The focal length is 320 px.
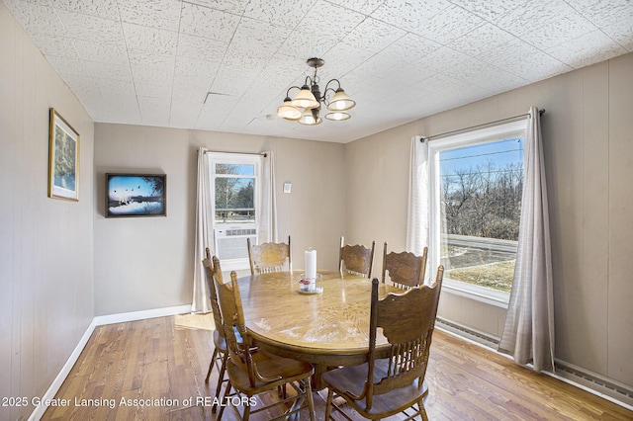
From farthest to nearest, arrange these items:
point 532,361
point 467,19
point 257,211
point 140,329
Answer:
point 257,211, point 140,329, point 532,361, point 467,19

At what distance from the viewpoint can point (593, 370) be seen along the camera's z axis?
2.36m

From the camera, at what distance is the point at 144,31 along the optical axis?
190cm

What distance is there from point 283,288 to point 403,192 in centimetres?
225

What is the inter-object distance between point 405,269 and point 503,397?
1.10 m

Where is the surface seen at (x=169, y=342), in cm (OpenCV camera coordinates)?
(-152, 137, 332)

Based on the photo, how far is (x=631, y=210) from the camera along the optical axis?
2.19 m

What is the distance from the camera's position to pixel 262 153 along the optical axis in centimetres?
460

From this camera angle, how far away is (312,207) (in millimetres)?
5055

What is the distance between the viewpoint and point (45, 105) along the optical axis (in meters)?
2.23

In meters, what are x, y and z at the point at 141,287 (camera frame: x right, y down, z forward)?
(-2.19, 0.96, 4.03)

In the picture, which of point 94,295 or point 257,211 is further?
point 257,211

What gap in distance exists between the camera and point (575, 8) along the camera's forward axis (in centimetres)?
168

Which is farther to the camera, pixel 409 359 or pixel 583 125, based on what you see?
pixel 583 125

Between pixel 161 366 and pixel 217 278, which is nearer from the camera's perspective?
pixel 217 278

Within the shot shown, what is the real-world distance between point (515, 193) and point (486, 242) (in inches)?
22.3

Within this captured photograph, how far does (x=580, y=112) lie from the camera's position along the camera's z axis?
8.02ft

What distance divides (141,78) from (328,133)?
2.59 metres

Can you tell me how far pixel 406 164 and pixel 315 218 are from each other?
1.73m

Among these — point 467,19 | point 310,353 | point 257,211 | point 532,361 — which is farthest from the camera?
point 257,211

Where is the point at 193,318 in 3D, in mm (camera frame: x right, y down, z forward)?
(-1545, 1359, 4023)

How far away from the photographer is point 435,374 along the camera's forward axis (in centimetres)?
262

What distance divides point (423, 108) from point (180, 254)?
3470 millimetres
